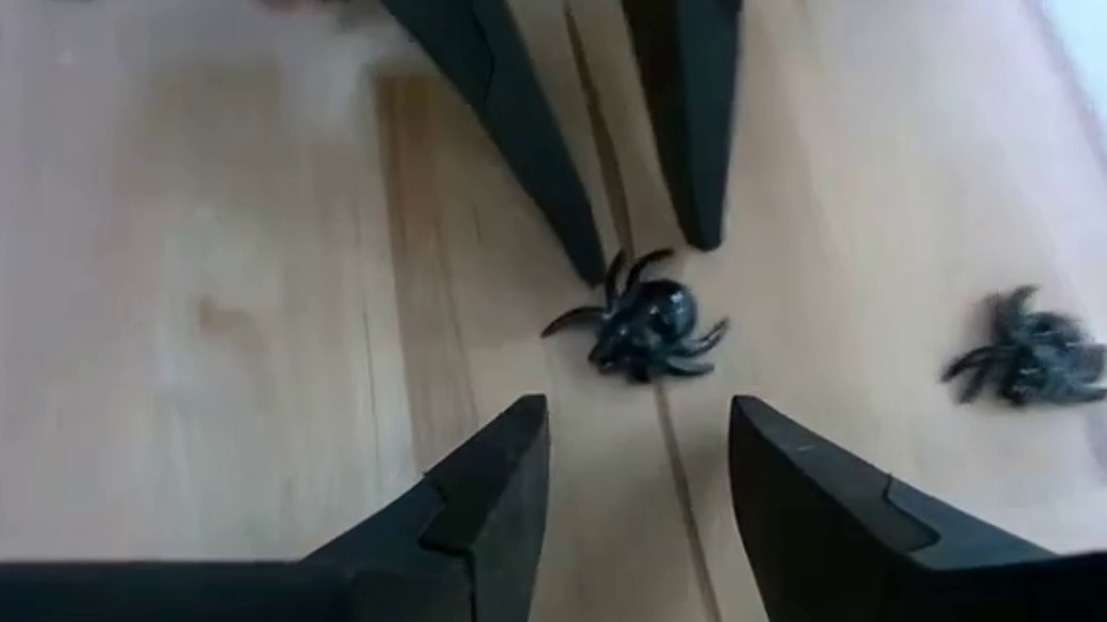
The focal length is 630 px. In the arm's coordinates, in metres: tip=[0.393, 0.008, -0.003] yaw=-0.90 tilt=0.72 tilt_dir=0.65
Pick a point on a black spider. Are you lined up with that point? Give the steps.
Black spider: pixel (644, 322)
Spot straight below the gripper: (647, 440)
Gap right in the image ≈ 0.000 m
Gap up in the image ≈ 0.022 m
Image right, in the arm's axes = (cos(yaw), sin(yaw)) = (cos(-0.90), sin(-0.90)) = (0.622, -0.783)
Image up, in the arm's axes = (-sin(yaw), cos(yaw)) = (0.783, 0.622)
Move = gap right × image right + gap up × image up = 0.000 × (0.622, -0.783) + 0.022 × (0.783, 0.622) = (0.017, 0.014) m
Goal = tip + move = (0.393, 0.008) + (0.017, 0.014) = (0.410, 0.022) m
Length of the move = √(0.017² + 0.014²) = 0.022 m
Lined up (within 0.02 m)? 0.022 ≥ 0.02, so no
